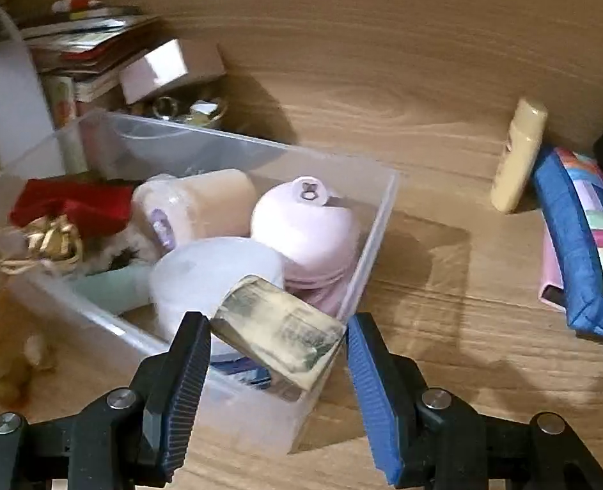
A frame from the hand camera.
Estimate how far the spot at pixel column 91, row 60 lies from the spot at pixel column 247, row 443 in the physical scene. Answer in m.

about 0.312 meters

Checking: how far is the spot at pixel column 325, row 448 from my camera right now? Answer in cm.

about 18.2 centimeters

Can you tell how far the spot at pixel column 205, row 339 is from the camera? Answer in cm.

about 11.0 centimeters

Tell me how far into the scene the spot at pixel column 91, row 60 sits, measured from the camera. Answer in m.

about 0.274 meters

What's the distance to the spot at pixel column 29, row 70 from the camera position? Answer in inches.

about 9.9 inches

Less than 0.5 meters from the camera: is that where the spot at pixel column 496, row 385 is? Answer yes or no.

yes

